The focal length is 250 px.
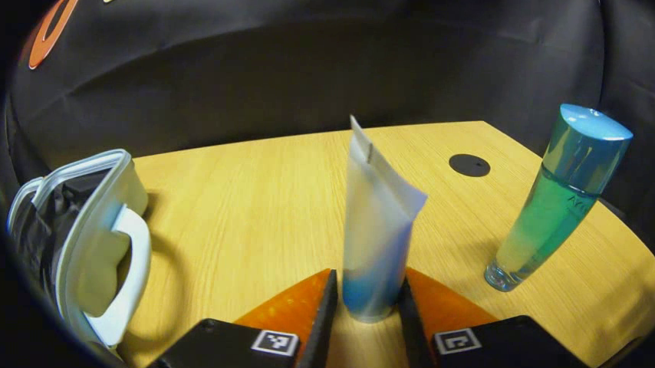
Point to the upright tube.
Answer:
(376, 232)

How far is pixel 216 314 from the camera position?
13.7 centimetres

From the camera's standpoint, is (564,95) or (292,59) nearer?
(292,59)

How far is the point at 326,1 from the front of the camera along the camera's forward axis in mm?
244

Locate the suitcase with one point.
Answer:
[86, 232]

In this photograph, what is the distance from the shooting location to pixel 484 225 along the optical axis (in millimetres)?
179

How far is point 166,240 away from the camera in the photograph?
0.200m

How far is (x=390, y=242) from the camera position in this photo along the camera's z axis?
89 millimetres

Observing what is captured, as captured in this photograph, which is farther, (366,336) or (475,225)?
(475,225)

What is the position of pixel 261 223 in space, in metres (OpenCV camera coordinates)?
(-0.060, 0.041, 0.217)

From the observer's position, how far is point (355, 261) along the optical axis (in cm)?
10.4

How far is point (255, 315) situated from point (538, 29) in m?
0.628

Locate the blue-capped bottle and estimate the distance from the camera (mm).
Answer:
(550, 198), 76 mm

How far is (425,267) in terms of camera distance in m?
0.156

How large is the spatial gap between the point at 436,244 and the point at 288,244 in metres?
0.118

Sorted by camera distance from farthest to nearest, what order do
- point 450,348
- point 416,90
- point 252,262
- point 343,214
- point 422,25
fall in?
point 416,90 → point 422,25 → point 343,214 → point 252,262 → point 450,348

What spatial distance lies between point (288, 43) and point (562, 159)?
0.334 metres

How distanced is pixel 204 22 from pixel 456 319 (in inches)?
16.40

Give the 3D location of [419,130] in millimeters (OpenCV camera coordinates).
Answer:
(145, -96, 361)

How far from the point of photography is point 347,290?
0.398 feet
